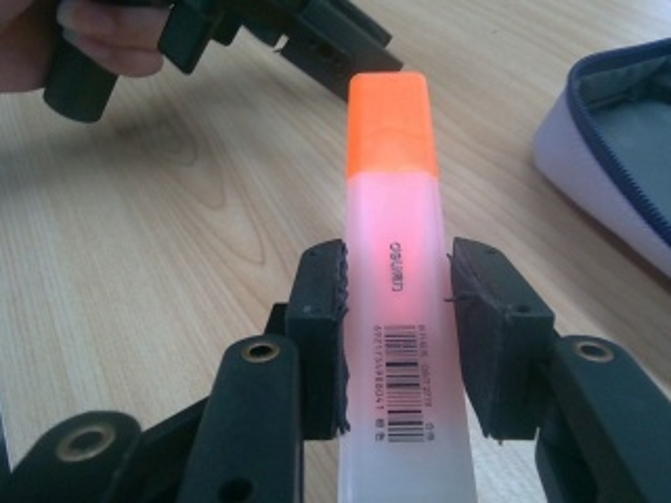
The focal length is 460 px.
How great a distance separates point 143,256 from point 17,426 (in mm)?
72

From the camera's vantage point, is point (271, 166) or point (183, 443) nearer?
point (183, 443)

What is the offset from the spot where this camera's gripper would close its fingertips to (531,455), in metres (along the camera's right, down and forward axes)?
(0.043, 0.055, 0.020)

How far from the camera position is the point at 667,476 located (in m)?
0.04

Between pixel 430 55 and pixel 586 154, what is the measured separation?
14.7cm

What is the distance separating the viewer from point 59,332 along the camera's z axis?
174 mm

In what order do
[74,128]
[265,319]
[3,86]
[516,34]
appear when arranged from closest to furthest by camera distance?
[265,319] < [3,86] < [74,128] < [516,34]

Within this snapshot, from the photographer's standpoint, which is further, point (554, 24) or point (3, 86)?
point (554, 24)

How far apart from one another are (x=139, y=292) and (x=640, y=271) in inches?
7.63

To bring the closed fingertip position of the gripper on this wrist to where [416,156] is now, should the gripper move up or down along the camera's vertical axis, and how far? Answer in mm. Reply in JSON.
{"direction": "up", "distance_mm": 31}

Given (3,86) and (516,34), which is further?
(516,34)

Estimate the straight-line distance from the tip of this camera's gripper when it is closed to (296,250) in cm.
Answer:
8.3

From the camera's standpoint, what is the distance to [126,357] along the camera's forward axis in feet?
0.54

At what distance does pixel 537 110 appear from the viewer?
0.23 metres

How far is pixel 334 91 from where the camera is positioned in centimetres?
16.9

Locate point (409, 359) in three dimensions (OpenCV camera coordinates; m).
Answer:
(0.014, 0.021, 0.086)

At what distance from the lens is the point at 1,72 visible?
19.1 cm

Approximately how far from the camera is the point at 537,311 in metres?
0.07

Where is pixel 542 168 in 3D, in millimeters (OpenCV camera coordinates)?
(89, -36, 192)

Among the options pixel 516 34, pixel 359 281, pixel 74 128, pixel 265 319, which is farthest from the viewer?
pixel 516 34

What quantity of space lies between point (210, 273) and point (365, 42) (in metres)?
0.10

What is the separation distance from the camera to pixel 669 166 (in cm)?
18.7

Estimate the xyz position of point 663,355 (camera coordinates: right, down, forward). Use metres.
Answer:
(0.111, 0.035, 0.147)

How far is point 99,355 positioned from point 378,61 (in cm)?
14.5

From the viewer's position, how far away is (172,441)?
0.06 m

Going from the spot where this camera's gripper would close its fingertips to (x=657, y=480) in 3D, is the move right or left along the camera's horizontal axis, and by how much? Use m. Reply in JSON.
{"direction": "right", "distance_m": 0.018}
